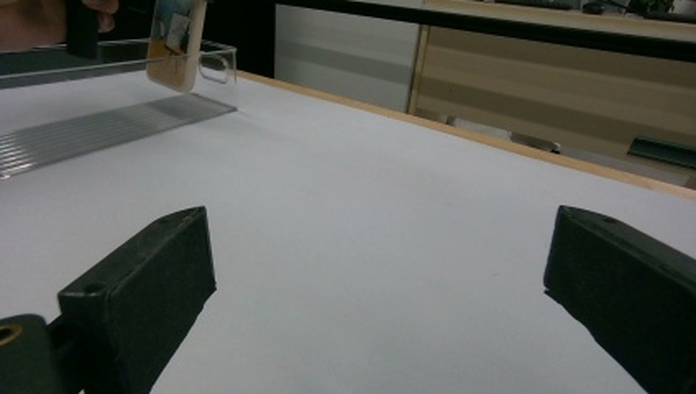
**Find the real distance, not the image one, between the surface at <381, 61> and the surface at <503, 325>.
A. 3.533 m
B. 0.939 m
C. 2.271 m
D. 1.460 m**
D

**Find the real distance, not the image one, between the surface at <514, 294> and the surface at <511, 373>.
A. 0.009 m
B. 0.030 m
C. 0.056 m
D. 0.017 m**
C

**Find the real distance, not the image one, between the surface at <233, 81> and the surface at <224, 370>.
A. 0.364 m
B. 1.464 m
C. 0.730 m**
A

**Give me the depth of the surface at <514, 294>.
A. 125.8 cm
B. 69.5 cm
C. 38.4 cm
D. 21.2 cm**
D

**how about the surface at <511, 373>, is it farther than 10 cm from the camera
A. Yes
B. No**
A

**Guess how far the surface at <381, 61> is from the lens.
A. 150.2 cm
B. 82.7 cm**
A

